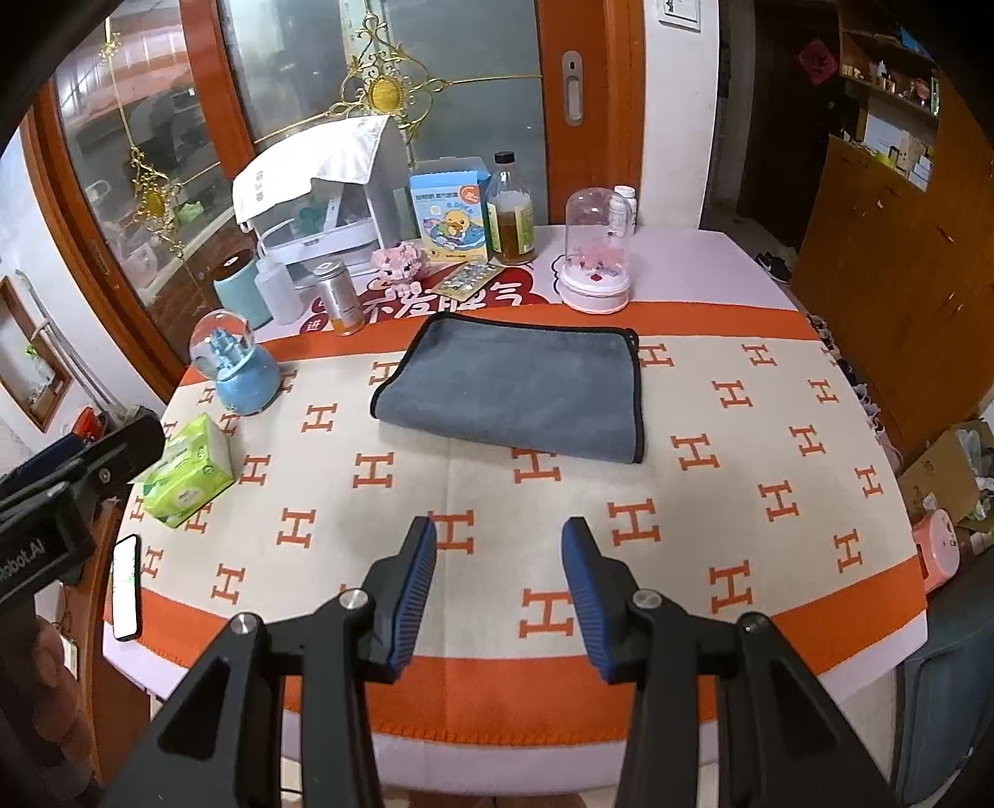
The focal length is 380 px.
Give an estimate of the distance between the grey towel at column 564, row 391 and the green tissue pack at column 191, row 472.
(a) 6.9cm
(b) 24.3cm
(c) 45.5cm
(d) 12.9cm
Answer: (c)
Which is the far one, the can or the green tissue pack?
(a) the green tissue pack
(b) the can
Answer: (b)
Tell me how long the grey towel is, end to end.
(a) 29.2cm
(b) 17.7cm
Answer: (a)
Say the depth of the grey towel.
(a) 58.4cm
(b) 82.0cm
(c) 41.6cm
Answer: (c)
